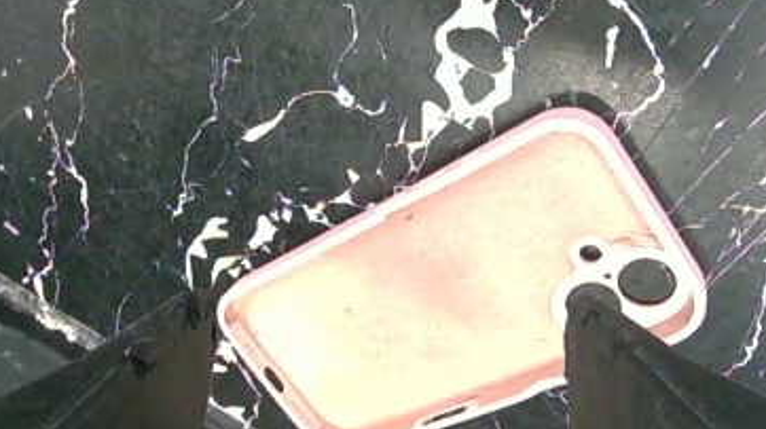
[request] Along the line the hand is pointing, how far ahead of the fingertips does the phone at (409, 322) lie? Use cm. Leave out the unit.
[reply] 6.5
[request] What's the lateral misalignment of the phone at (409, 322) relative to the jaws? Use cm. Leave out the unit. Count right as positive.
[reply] +0.6
